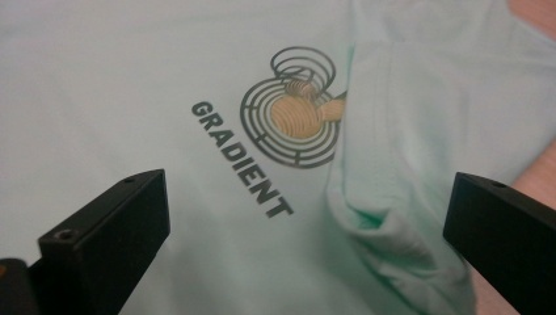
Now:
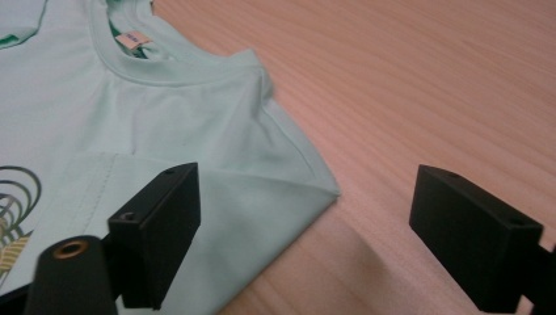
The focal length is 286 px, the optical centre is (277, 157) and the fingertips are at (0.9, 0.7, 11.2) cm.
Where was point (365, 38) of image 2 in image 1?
out of view
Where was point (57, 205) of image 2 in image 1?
[355, 76]
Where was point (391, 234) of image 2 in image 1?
out of view
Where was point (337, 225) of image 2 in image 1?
out of view
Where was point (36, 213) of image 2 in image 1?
[337, 82]
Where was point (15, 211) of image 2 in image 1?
[318, 81]
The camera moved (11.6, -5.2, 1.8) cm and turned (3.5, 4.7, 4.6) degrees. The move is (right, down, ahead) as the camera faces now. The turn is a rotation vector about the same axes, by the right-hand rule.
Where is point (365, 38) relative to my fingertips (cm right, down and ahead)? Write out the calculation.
Match in image 1: out of view, so can't triangulate
Depth: about 19.1 cm
Right of the camera = (x - centre x) * depth / focal length = (365 - 277) * 19.1 / 286 = 5.9 cm
Down from the camera = (y - centre y) * depth / focal length = (38 - 157) * 19.1 / 286 = -7.9 cm
From the fingertips = (right, down, depth) - fingertips = (5.9, -7.9, 19.1) - (0.9, 0.7, 11.2) = (5.0, -8.6, 7.9) cm
Between the fingers? no
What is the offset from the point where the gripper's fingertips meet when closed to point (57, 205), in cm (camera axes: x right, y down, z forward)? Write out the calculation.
Match in image 1: (355, 76)
Lens distortion: small
Corrected for the turn = (355, 76) rotated by (-3.5, -4.7, -4.6) degrees = (324, 91)
Parallax in x = 324 - 57 = 267 px
Pixels from centre = 324 - 277 = 47 px
Depth = (focal length * move right - pixels from centre * move ahead) / parallax = (286 * 11.6 - 47 * 1.8) / 267 = (3317.6 - 84.6) / 267 = 3233 / 267 = 12.1 cm
Right of the camera = (x - centre x) * depth / focal length = (57 - 277) * 12.1 / 286 = -9.3 cm
Down from the camera = (y - centre y) * depth / focal length = (205 - 157) * 12.1 / 286 = 2.0 cm
From the fingertips = (right, down, depth) - fingertips = (-9.3, 2.0, 12.1) - (0.9, 0.7, 11.2) = (-10.2, 1.3, 0.9) cm
Between the fingers? no
